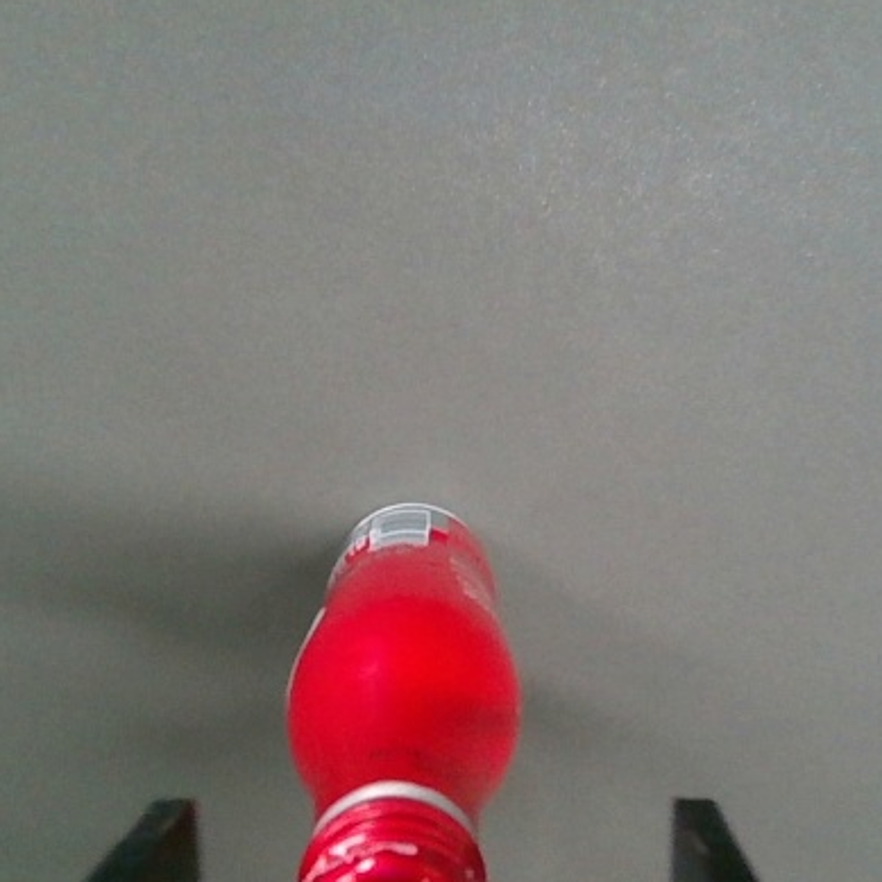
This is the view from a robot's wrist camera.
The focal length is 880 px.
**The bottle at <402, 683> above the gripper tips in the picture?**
Yes.

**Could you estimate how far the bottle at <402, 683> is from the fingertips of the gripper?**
I'd put it at 25 millimetres.

